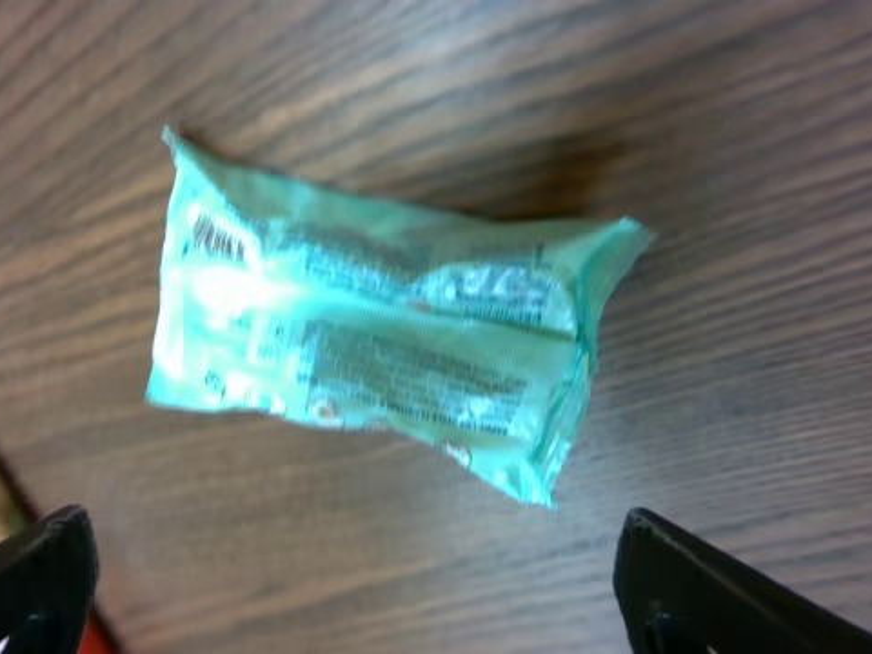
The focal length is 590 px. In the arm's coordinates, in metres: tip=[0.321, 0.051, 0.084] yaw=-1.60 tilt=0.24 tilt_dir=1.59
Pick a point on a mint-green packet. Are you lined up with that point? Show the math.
Mint-green packet: pixel (367, 315)
Going straight down, the gripper lands at: (414, 357)
Gap right in the picture: about -0.013 m
Gap up in the picture: about 0.009 m
Picture right, in the arm's axes = (cos(yaw), sin(yaw)) = (cos(-1.60), sin(-1.60)) = (-0.029, -1.000)
Picture up, in the arm's axes = (-sin(yaw), cos(yaw)) = (1.000, -0.029)
Move = gap right * picture right + gap up * picture up = -0.013 * (-0.029, -1.000) + 0.009 * (1.000, -0.029) = (0.009, 0.013) m
New position = tip + move = (0.321, 0.051) + (0.009, 0.013) = (0.330, 0.064) m
Distance to move = sqrt(0.009^2 + 0.013^2) = 0.016 m
Lined up (within 0.02 m)? 0.016 < 0.02, so yes
